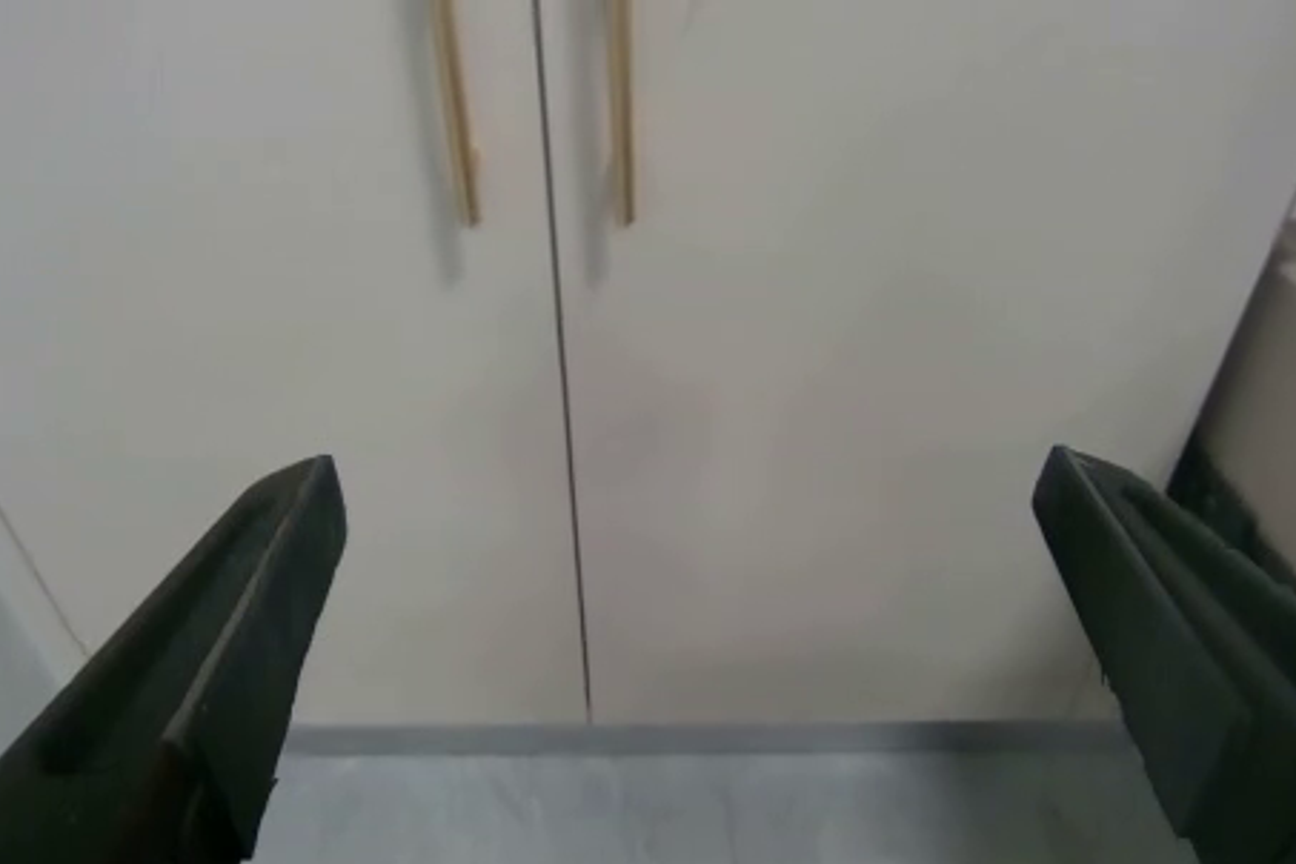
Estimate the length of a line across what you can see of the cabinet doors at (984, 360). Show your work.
Physical size ~ 40.1 cm
Endpoints: (573, 360), (1217, 360)
Size in pixels = 1217 - 573 = 644 px
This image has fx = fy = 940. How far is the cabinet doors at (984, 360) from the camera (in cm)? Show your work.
Distance from the camera = focal length * physical size / size in pixels = 940 * 40.1 / 644 = 58.5 cm
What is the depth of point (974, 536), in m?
0.670
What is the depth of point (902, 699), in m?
0.786
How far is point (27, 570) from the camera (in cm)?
68.0
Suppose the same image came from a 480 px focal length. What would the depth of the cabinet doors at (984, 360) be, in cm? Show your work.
Distance from the camera = focal length * physical size / size in pixels = 480 * 40.1 / 644 = 29.9 cm
